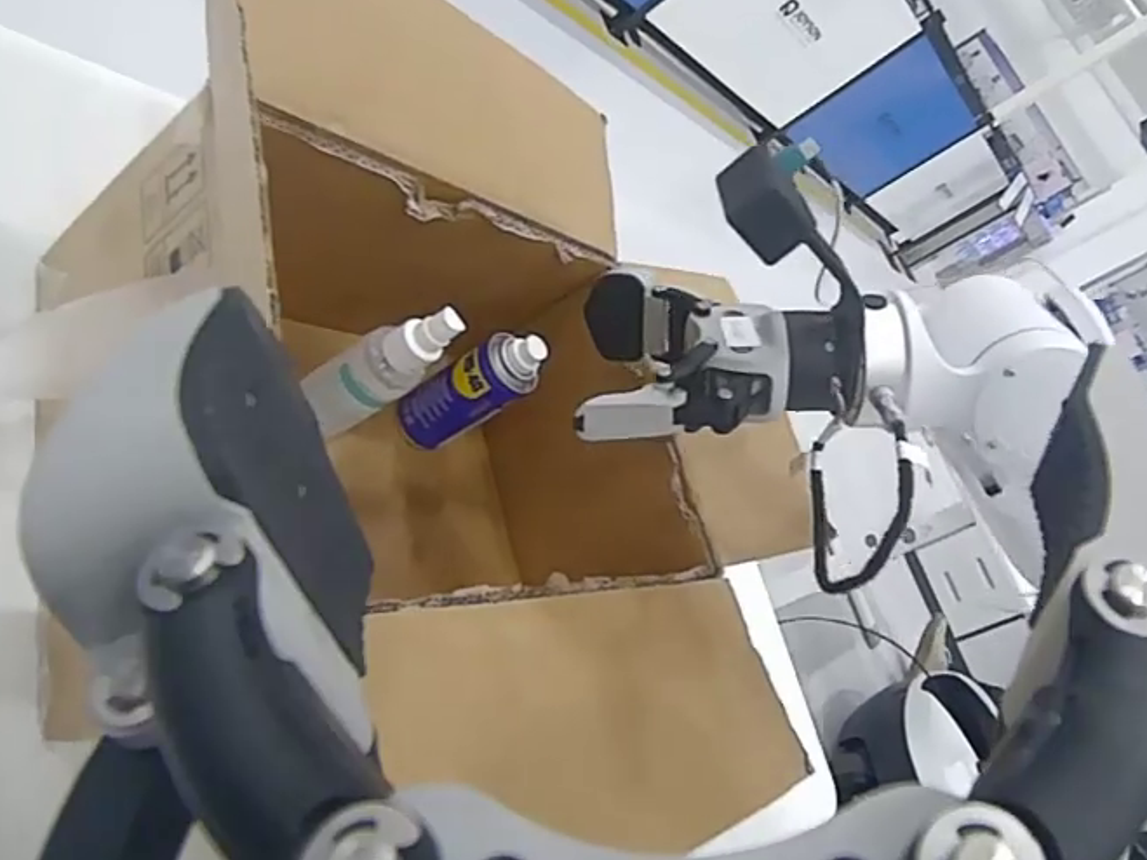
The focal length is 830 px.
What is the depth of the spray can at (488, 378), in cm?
56.8
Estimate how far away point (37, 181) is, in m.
0.45
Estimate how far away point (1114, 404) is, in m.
0.11
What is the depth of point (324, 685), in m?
0.08
